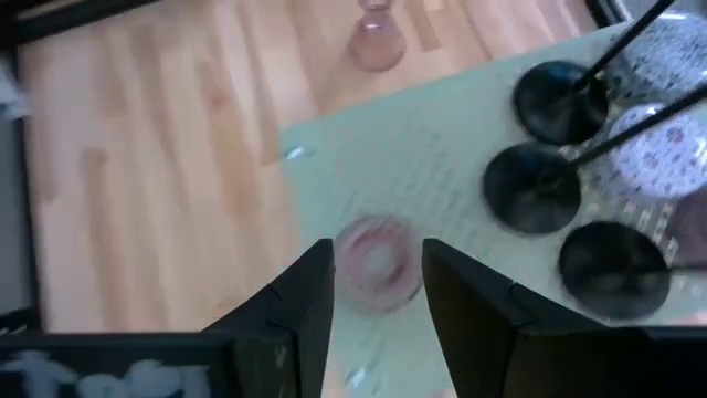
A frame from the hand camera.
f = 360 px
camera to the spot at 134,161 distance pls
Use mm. 444 mm
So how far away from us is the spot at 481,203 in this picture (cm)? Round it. 26 cm
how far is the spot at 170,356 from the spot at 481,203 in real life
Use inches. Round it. 10 in
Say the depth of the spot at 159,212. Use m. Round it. 0.43 m
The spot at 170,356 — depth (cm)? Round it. 4 cm
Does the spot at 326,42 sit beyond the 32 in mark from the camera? no
